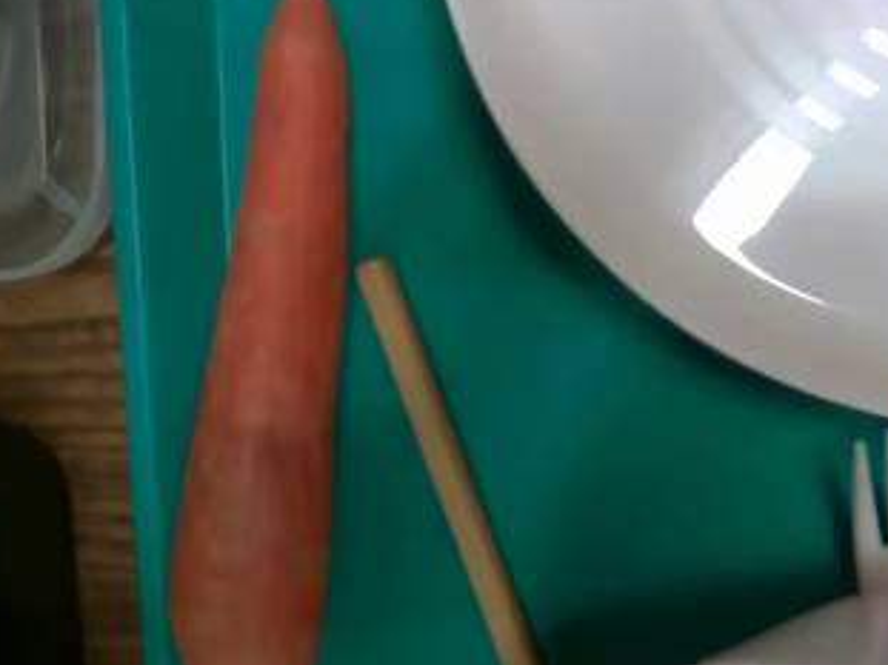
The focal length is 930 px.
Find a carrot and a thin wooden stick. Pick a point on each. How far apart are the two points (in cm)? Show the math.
Carrot: pixel (246, 580), depth ≈ 16.2 cm
Thin wooden stick: pixel (381, 289), depth ≈ 17.2 cm
Offset in the image plane ≈ 5.7 cm
Depth offset = 17.2 − 16.2 = 1.0 cm
Total distance = √(offset in the image plane² + depth offset²) = √(5.7² + 1.0²) = 5.8 cm
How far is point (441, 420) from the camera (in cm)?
17.6
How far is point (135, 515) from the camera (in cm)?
18.0
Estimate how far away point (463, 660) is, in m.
0.18
